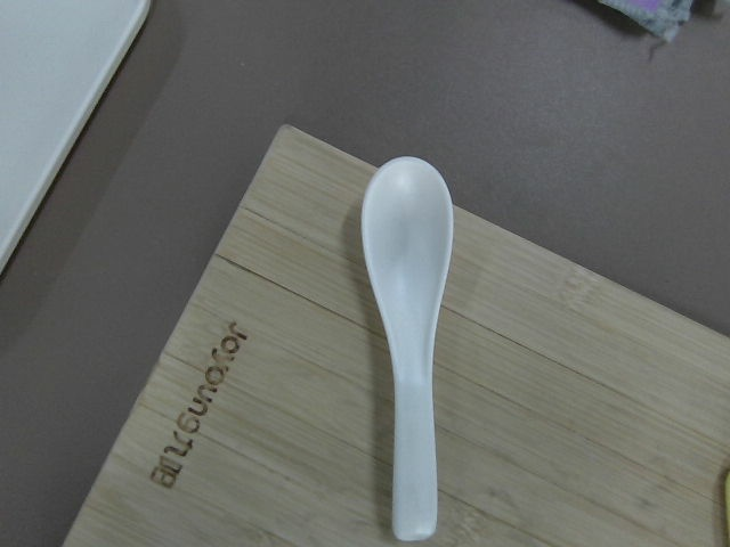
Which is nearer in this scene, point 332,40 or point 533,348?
point 533,348

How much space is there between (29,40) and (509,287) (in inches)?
9.48

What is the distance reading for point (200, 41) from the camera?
0.242 metres

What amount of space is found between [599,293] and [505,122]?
87 millimetres

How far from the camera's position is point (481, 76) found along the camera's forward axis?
24.4cm

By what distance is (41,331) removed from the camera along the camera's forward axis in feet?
0.746

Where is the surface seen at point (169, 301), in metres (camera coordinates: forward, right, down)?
(0.230, -0.086, 0.013)

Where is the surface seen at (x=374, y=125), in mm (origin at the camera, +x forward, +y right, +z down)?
(241, 4, -67)

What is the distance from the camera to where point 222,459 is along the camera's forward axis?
21.0 cm

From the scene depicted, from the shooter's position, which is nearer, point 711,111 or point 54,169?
point 54,169

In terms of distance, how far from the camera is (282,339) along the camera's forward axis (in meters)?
0.215

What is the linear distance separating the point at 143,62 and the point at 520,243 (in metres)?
0.187

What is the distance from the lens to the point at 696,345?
8.64 inches

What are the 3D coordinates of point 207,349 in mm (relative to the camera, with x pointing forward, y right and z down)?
(214, -65, 31)

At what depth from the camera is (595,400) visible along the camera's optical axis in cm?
21.6

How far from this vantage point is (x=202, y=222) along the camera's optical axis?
23.4 centimetres

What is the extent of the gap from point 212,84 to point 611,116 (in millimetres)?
184

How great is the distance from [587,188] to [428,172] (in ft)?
0.282

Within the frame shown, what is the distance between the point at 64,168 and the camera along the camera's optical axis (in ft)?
0.769

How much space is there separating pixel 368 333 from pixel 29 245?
0.506 feet
